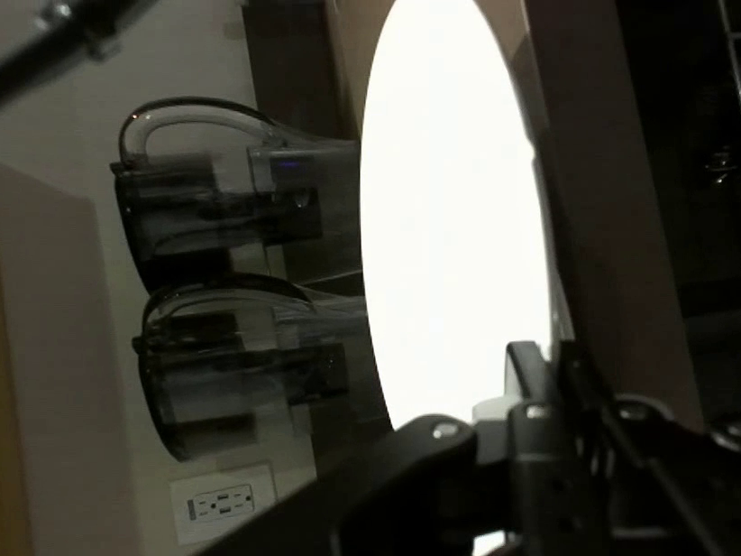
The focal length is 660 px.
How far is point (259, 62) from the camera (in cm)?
88.9
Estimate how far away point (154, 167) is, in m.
0.703
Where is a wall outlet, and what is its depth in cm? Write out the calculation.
Location: (218, 497)
Edges: (173, 514), (274, 493)
Size in the image = √((274 - 173)² + (514 - 493)²) = 103 px
Actual size ≈ 12.3 cm
Depth = focal length · actual size / size in the image = 660 · 12.3 / 103 = 78.8 cm
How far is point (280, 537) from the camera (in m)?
0.093
